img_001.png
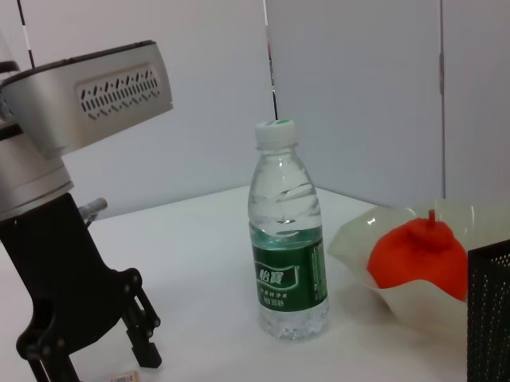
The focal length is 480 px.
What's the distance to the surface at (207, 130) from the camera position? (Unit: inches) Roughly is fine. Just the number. 35
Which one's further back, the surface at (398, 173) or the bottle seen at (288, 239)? surface at (398, 173)
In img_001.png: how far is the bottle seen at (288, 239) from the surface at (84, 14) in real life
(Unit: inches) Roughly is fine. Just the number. 23
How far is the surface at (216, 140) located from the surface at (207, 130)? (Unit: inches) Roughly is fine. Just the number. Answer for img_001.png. 1
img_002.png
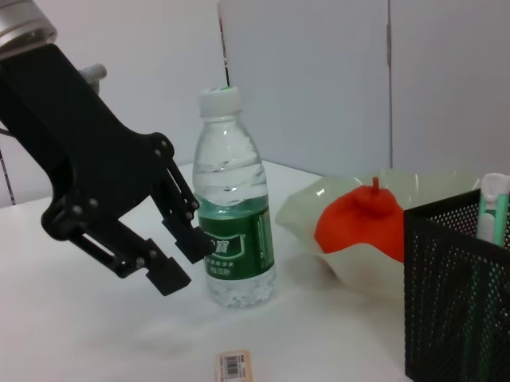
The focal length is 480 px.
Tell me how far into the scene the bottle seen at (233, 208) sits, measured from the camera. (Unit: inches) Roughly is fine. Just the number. 15
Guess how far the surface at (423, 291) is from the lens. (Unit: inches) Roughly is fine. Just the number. 11
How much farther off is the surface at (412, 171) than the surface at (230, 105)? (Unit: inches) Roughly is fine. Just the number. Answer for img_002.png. 9
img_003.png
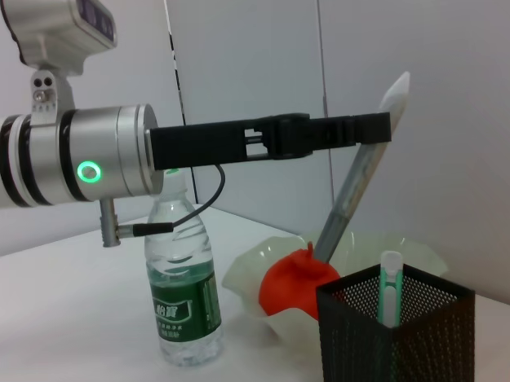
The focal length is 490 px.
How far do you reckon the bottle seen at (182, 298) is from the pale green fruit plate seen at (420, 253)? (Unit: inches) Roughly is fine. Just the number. 10
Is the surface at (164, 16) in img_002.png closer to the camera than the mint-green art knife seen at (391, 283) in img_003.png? No
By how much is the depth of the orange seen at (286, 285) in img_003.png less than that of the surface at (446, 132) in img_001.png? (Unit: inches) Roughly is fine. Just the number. 4
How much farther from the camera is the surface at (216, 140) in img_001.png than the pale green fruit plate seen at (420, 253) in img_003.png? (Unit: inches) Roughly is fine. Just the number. 15
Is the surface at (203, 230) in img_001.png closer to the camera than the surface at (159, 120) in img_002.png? Yes
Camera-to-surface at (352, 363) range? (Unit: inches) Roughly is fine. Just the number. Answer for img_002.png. 13
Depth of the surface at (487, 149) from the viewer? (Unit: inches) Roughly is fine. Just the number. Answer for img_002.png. 20
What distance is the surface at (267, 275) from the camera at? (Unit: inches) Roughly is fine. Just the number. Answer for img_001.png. 15
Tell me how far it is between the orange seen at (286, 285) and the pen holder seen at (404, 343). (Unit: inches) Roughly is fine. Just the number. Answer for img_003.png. 8
